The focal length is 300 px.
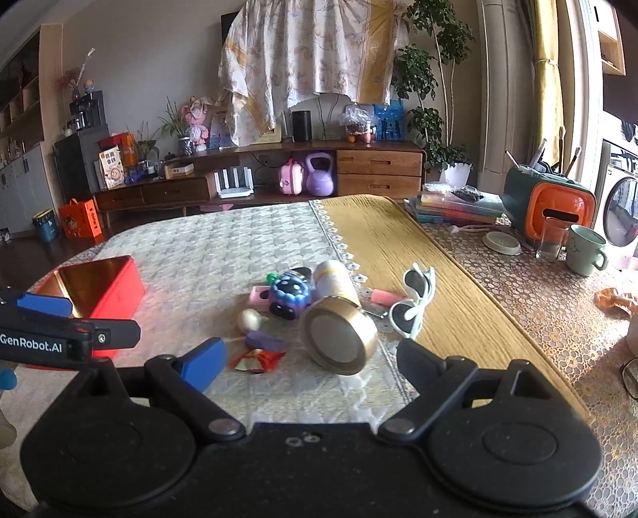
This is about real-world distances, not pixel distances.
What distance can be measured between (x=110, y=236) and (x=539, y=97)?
3010 mm

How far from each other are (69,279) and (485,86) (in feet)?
6.610

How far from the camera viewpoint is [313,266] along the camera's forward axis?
459 mm

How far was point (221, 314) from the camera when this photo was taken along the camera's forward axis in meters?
0.368

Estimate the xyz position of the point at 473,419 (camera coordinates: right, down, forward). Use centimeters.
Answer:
(3.6, 3.3, 5.4)

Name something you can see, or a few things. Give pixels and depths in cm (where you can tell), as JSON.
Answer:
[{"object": "red wrapper", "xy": [257, 361], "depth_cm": 27.3}, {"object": "glass", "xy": [552, 239]}, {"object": "green mug", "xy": [584, 249]}, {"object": "purple block", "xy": [265, 341], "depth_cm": 30.4}, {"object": "red tin box", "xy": [100, 295]}, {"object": "wooden sideboard", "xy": [379, 169], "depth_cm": 161.7}]

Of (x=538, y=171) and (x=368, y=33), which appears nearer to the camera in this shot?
(x=538, y=171)

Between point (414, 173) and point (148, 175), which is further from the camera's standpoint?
point (148, 175)

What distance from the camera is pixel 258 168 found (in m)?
2.016

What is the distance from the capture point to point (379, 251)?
19.31 inches

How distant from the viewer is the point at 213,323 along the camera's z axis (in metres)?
0.353

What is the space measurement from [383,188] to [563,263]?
1.328 meters

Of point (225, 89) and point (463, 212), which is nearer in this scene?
point (463, 212)

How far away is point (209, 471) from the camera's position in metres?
0.042

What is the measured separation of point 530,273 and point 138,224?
2414mm

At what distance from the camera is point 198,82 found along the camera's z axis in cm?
171.3

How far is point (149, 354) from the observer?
30.6 centimetres

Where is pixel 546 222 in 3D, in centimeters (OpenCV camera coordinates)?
(42.9, -9.2, 41.6)
